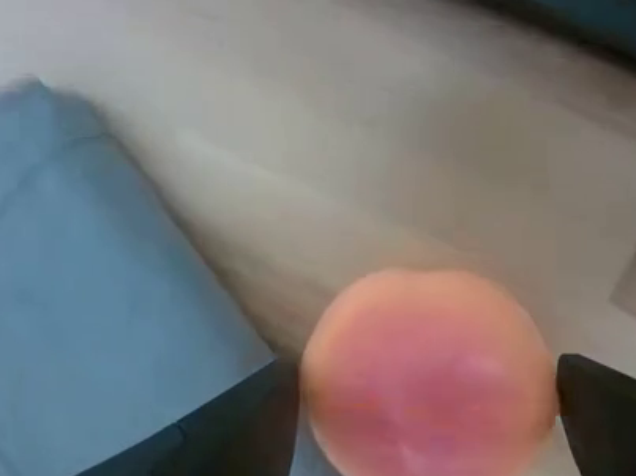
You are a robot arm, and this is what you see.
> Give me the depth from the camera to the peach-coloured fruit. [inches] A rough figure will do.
4 in
